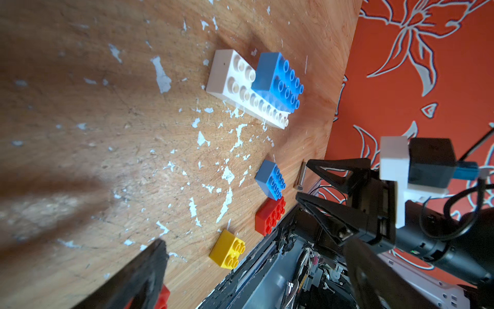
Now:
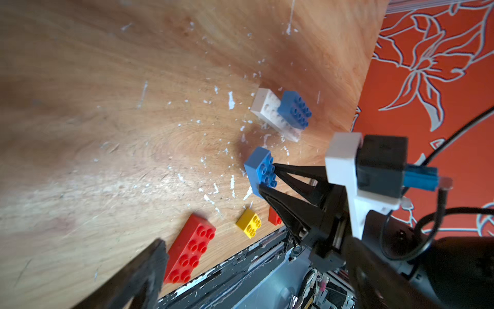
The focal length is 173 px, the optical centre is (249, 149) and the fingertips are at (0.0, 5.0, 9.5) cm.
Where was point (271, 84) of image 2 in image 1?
[238, 43]
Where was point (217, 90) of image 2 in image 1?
[119, 55]
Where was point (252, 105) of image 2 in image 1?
[207, 81]
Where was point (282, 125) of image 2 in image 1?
[262, 108]
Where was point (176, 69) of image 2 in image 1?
out of view
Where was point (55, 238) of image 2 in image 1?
out of view
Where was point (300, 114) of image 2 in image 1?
[289, 90]
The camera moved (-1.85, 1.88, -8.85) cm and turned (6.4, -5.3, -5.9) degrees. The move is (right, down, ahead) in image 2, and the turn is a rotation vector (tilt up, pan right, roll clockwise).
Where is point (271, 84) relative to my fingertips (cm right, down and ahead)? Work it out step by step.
Same point in image 1: (238, 43)
Lens distortion: small
Without the rotation = (238, 43) rotated by (-6.4, 5.3, 5.9) degrees = (264, 68)
Shift in y = 68 - 84 = -16 px
Pixels from centre = 68 - 149 = -81 px
Depth = (focal length * move down - pixels from centre * move ahead) / shift = (173 * 1.88 - (-81) * (-8.85)) / (-16) = (325.24 - 716.85) / (-16) = -391.61 / (-16) = 24.5 cm
Right of the camera ~ 3.1 cm
Down from the camera ~ -8.6 cm
Offset = (right, down, depth) - fingertips = (3.1, -8.6, 24.5) - (0.0, 5.0, 9.5) = (3.1, -13.6, 15.0) cm
Would closing now pinch that exact spot? no
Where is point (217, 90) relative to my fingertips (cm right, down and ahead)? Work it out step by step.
Same point in image 1: (119, 55)
Lens distortion: small
Without the rotation = (119, 55) rotated by (-6.4, 5.3, 5.9) degrees = (156, 73)
Shift in x = 156 - 217 = -61 px
Pixels from centre = 156 - 249 = -93 px
Depth = (focal length * move right - pixels from centre * move ahead) / shift = (173 * (-1.85) - (-93) * (-8.85)) / (-61) = (-320.05 - 823.05) / (-61) = -1143.1 / (-61) = 18.7 cm
Right of the camera ~ -3.5 cm
Down from the camera ~ -6.0 cm
Offset = (right, down, depth) - fingertips = (-3.5, -6.0, 18.7) - (0.0, 5.0, 9.5) = (-3.5, -11.0, 9.2) cm
Would closing now pinch that exact spot? no
